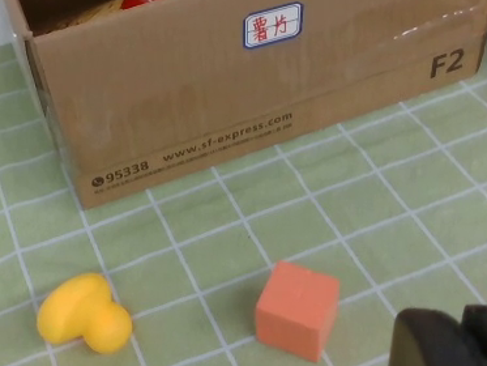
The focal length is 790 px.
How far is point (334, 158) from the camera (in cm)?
55.7
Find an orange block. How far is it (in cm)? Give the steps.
Location: (298, 302)
Opposite edges: (283, 349), (309, 271)
Apparent size = √((309 − 283)² + (349 − 271)²) = 82 px
Real size ≈ 4.7 cm
Depth = focal length × real size ÷ apparent size = 790 × 4.7 ÷ 82 = 45.3 cm
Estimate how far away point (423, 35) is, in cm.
54.2
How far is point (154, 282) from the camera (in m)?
0.503
